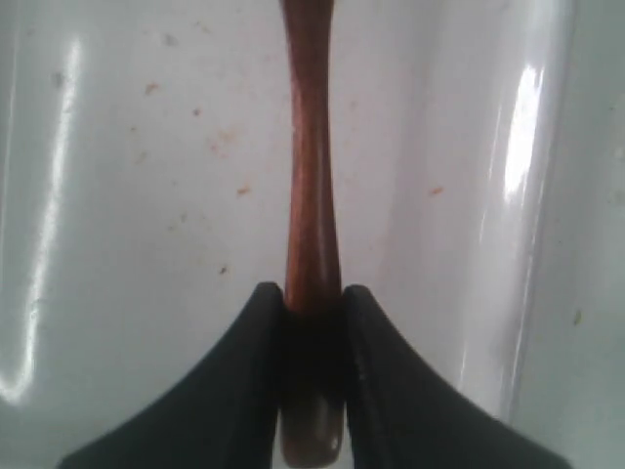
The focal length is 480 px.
The range offset of the point at (458, 342) beyond the dark reddish-brown wooden spoon seen at (311, 187) is 6.5 centimetres.
The distance between the lens and the point at (56, 222) is 16.3 centimetres.
The real-world distance between the point at (615, 56) and the dark reddish-brown wooden spoon seen at (311, 187) is approximately 13.8 centimetres.
The point at (62, 142) sits 16.4 centimetres from the camera.
The camera's distance to the point at (501, 401) comes out to 17.3 centimetres.
The range from the camera to the point at (384, 38) is 17.0 centimetres.
